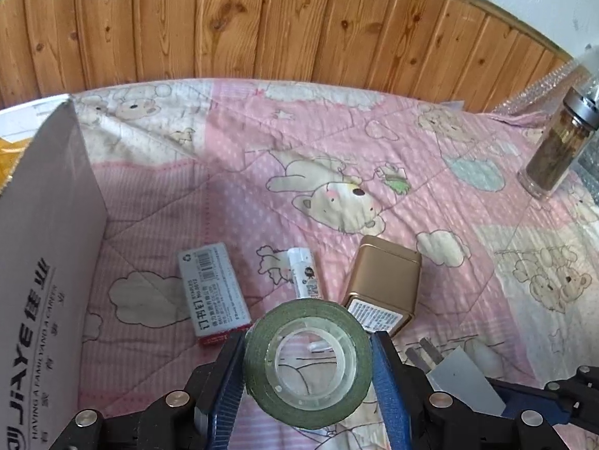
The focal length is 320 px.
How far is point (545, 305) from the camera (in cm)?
26.8
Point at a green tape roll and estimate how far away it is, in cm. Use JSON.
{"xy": [308, 364], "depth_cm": 20.1}
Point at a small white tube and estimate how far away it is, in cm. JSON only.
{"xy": [305, 270], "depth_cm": 23.5}
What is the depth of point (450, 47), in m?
0.420
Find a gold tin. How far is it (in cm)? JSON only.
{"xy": [381, 283], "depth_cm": 19.7}
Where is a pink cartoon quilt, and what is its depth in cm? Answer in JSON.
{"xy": [415, 162], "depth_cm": 36.7}
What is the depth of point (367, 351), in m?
0.118
